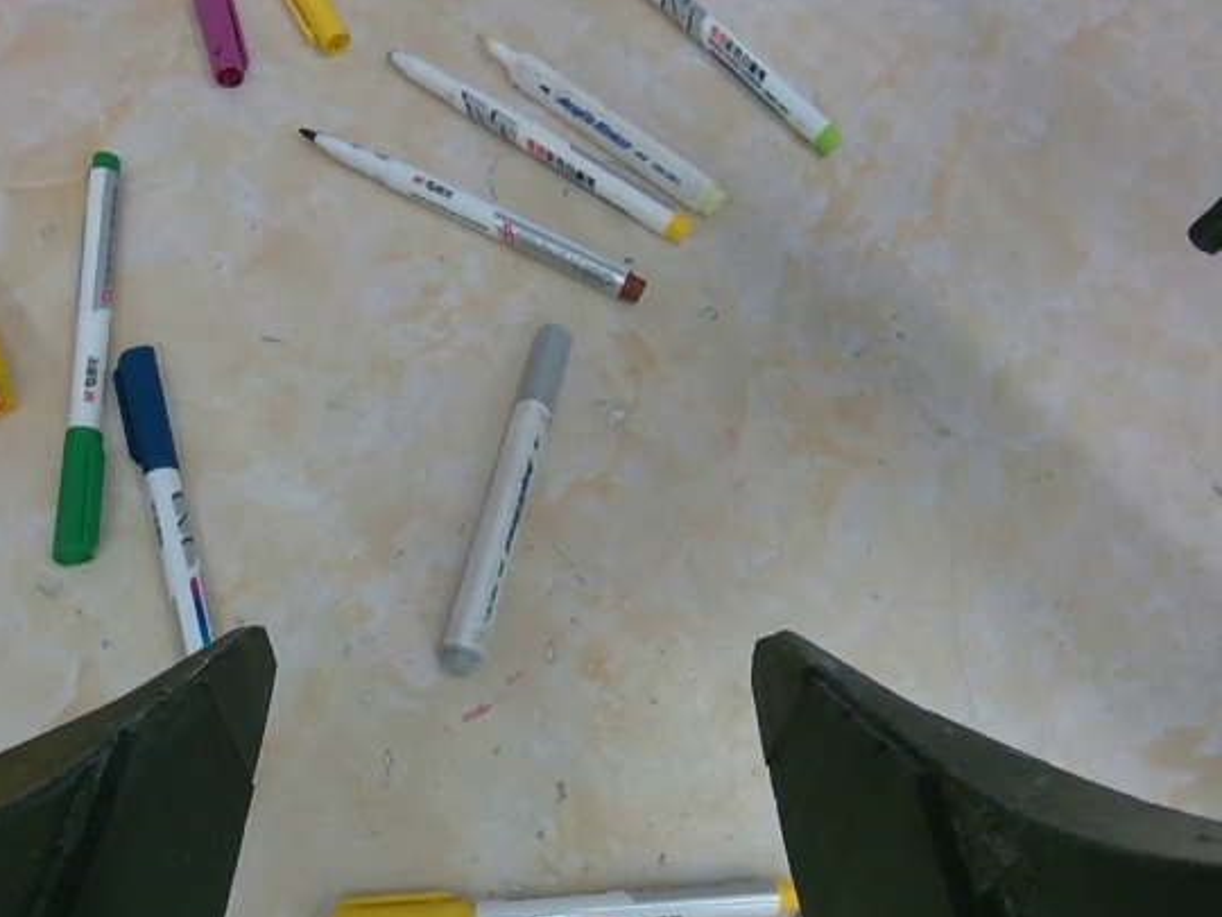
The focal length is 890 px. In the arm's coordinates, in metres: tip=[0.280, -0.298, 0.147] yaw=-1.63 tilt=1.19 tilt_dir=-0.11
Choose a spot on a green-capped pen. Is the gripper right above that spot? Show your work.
Green-capped pen: at (82, 460)
Where the gripper would land: (465, 737)
Gap right in the picture ≈ -0.119 m
Gap up in the picture ≈ 0.077 m
Picture right, in the arm's axes = (cos(yaw), sin(yaw)) = (cos(-1.63), sin(-1.63)) = (-0.059, -0.998)
Picture up, in the arm's axes = (-sin(yaw), cos(yaw)) = (0.998, -0.059)
Move = gap right · picture right + gap up · picture up = -0.119 · (-0.059, -0.998) + 0.077 · (0.998, -0.059) = (0.084, 0.114) m
Goal = tip + move = (0.280, -0.298) + (0.084, 0.114) = (0.364, -0.184) m
Distance to move = √(0.084² + 0.114²) = 0.142 m
Lined up (within 0.02 m)? 0.142 ≥ 0.02, so no
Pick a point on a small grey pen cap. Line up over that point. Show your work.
Small grey pen cap: at (546, 365)
Where the gripper would land: (465, 737)
Gap right in the picture ≈ 0.025 m
Gap up in the picture ≈ 0.124 m
Picture right, in the arm's axes = (cos(yaw), sin(yaw)) = (cos(-1.63), sin(-1.63)) = (-0.059, -0.998)
Picture up, in the arm's axes = (-sin(yaw), cos(yaw)) = (0.998, -0.059)
Move = gap right · picture right + gap up · picture up = 0.025 · (-0.059, -0.998) + 0.124 · (0.998, -0.059) = (0.122, -0.032) m
Goal = tip + move = (0.280, -0.298) + (0.122, -0.032) = (0.402, -0.330) m
Distance to move = √(0.122² + (-0.032)²) = 0.126 m
Lined up before the move (within 0.02 m)? 0.126 ≥ 0.02, so no
